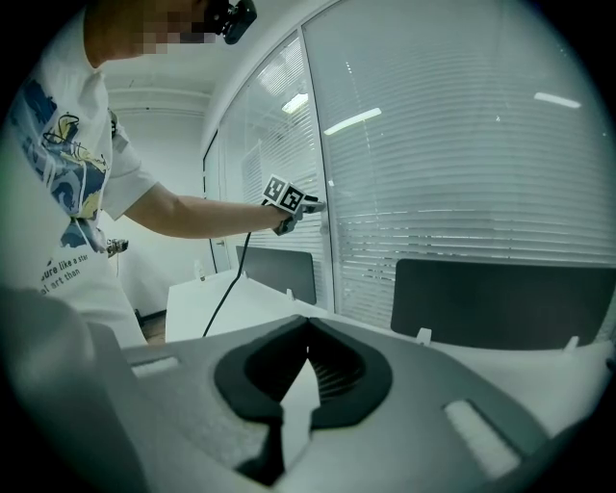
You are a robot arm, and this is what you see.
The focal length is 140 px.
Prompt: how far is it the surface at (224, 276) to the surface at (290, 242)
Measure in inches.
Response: 32.1in

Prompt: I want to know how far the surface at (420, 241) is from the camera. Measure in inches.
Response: Around 13.4in.

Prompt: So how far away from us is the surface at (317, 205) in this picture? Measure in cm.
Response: Roughly 44.7cm from the viewpoint.

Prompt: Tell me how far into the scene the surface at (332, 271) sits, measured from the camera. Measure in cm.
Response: Estimated at 54.7cm.

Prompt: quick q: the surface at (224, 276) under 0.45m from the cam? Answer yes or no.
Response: No.

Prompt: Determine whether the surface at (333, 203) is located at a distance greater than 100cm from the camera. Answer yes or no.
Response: No.

